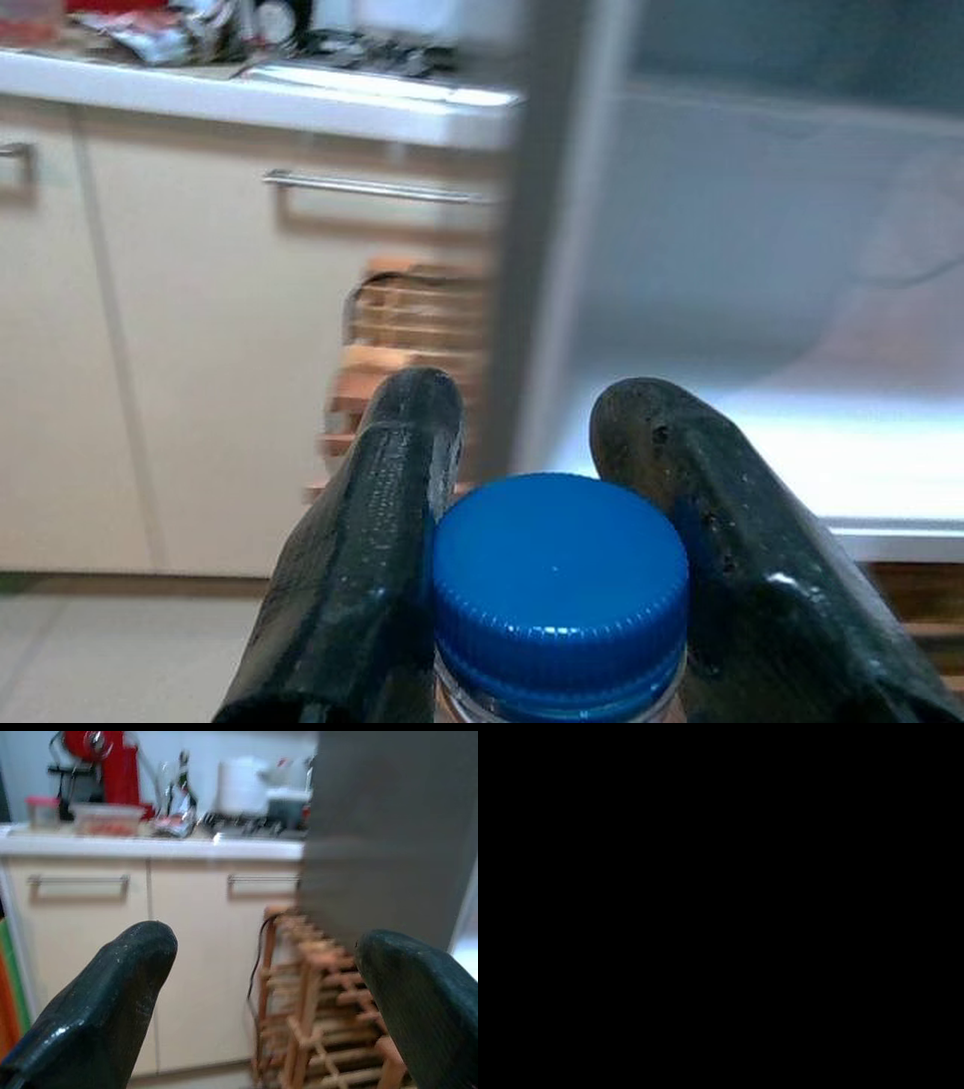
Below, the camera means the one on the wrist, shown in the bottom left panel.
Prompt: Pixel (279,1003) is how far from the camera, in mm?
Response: 877 millimetres, roughly.

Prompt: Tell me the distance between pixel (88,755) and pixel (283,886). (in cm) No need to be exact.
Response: About 67 centimetres.

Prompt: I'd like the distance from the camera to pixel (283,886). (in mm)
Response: 767 millimetres.

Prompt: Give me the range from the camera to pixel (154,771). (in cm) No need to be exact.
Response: Somewhere near 102 centimetres.

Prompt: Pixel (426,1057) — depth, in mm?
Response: 70 millimetres from the camera.

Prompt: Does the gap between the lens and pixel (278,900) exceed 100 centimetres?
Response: no

